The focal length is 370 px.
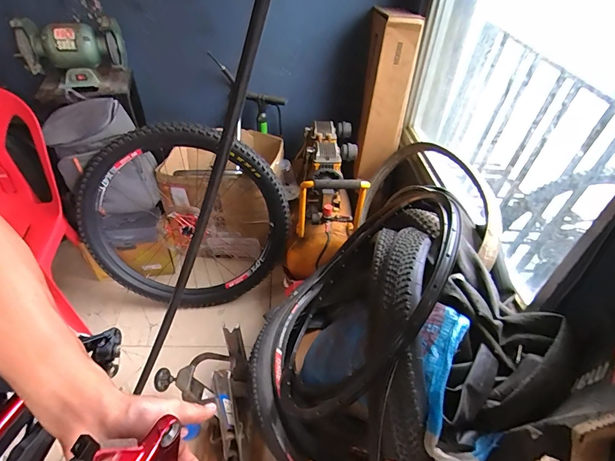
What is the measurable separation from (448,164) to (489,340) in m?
0.690

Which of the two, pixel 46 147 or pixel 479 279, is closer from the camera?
pixel 479 279

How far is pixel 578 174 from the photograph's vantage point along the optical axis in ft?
4.120

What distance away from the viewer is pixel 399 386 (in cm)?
61.2

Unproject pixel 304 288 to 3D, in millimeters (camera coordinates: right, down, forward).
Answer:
(-11, 200, 1255)

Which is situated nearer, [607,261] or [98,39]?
[607,261]

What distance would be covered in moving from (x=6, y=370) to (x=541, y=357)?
0.751 metres

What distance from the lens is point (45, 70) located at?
1.306m

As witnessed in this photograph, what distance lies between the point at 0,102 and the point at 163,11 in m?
0.622

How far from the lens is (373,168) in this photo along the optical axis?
1580 mm

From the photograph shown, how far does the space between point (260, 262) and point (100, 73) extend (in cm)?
93.5

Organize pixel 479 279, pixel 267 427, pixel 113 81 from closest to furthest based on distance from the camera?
1. pixel 479 279
2. pixel 267 427
3. pixel 113 81

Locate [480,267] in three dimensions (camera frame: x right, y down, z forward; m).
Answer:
(0.390, 0.085, 0.825)

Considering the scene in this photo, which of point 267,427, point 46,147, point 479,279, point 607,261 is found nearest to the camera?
point 607,261

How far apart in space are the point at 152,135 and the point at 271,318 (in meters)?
0.691

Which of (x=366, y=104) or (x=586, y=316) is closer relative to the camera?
(x=586, y=316)

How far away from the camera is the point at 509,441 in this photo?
0.608 meters

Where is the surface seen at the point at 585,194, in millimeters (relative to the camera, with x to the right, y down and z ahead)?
(1006, -132, 1326)

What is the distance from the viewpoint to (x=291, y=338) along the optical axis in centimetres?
116.4

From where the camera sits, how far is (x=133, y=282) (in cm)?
139.4

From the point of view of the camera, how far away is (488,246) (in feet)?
2.893

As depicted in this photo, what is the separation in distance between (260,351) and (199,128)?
2.339ft

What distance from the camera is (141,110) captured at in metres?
1.602
